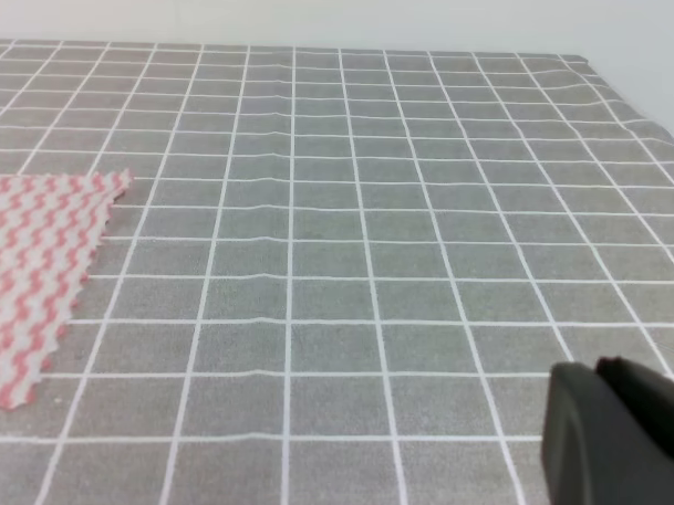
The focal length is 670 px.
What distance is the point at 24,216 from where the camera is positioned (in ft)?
1.324

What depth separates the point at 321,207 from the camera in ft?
1.430

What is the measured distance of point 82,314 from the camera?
336 millimetres

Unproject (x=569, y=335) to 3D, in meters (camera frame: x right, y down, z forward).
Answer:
(0.120, 0.043, 0.350)

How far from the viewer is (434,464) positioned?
0.276 meters

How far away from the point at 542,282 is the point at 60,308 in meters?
0.261

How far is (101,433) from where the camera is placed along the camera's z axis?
0.277m

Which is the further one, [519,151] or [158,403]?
[519,151]

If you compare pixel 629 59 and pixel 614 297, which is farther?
pixel 629 59

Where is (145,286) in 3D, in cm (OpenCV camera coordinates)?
(-10.2, 1.8, 35.8)

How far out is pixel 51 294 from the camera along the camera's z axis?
34.7cm

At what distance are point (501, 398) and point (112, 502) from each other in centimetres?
17.3

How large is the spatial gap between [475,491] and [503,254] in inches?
6.82

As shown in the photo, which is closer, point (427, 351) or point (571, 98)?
point (427, 351)

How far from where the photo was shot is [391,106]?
0.577 m

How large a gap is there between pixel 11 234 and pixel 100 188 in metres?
0.066

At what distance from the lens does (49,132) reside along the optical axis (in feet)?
1.618

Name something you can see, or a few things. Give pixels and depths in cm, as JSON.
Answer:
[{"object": "towel", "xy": [33, 265], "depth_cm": 36.5}]
